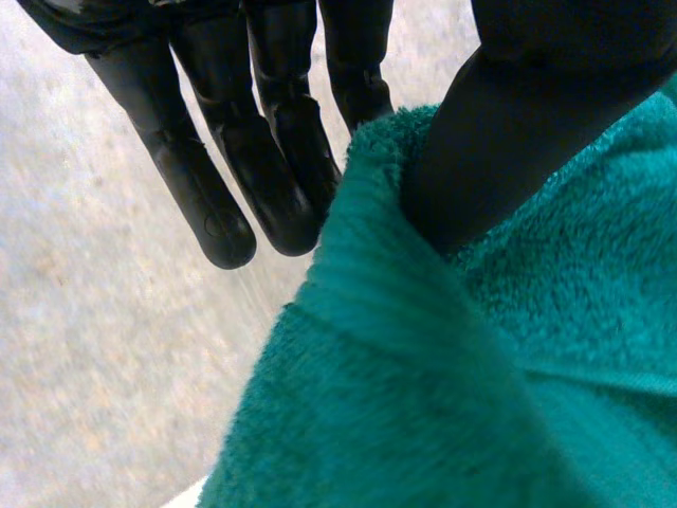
Query: camera-to-point at (406,24) minus camera-to-point at (90,199)?
A) 10.2 inches
B) 4.9 inches
Result: A
Query: Depth reading at the point at (101,120)?
A) 25.5 inches
B) 45.3 inches
C) 14.4 inches
D) 80.3 inches
Result: A
Query: Compute the depth of the point at (95,269) in camera coordinates.
A) 24.7 inches
B) 15.2 inches
C) 40.0 inches
D) 9.4 inches
Result: A
Query: Compute the depth of the point at (30,379) in camera coordinates.
A) 48.7 inches
B) 23.0 inches
Result: B
Query: If I drew a straight line from the point at (101,120) to the point at (95,269), how long would it be?
A) 9.3 inches
B) 5.3 inches
Result: A
Query: 10 inches — is the point at (91,333) closer than that to the camera?
A) Yes
B) No
Result: B
